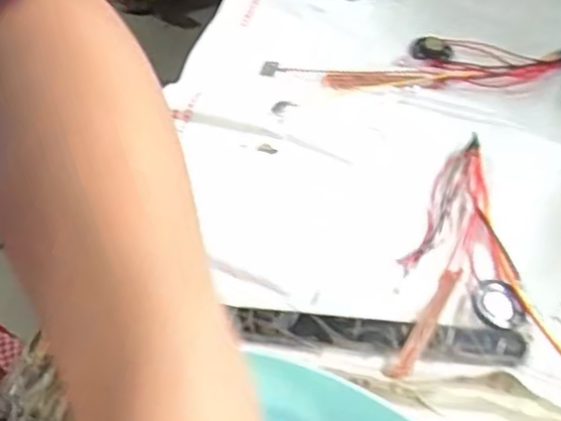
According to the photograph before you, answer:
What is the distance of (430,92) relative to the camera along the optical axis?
1.458 ft

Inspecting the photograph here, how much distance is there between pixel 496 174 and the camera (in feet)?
1.374

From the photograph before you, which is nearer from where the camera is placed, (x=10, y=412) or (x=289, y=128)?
(x=10, y=412)

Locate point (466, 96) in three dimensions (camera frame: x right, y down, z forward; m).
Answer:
(0.123, -0.075, 0.450)

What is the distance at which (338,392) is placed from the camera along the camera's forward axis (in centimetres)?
24.6

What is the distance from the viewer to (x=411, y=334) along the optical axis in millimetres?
336

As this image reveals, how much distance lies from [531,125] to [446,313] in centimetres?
15.9

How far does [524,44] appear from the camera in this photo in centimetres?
48.8

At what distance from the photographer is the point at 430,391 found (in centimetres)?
30.5

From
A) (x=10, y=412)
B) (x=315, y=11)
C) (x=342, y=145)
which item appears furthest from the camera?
(x=315, y=11)

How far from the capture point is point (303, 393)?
248 millimetres

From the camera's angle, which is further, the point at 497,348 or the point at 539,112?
the point at 539,112

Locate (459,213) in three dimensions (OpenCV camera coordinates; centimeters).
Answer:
(10.4, 0.2, 39.1)

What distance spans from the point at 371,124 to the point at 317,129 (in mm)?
35

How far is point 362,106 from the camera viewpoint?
0.426 meters

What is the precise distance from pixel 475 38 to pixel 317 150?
17.9 centimetres

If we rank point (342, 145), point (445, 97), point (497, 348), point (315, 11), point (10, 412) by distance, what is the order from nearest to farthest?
point (10, 412), point (497, 348), point (342, 145), point (445, 97), point (315, 11)

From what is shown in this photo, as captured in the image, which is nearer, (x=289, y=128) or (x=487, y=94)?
(x=289, y=128)

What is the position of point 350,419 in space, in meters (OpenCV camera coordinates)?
(0.026, 0.078, 0.246)

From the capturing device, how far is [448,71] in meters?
0.463

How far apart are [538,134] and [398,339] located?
0.182m

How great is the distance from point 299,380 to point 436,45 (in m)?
0.316

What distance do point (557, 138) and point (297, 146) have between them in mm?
167
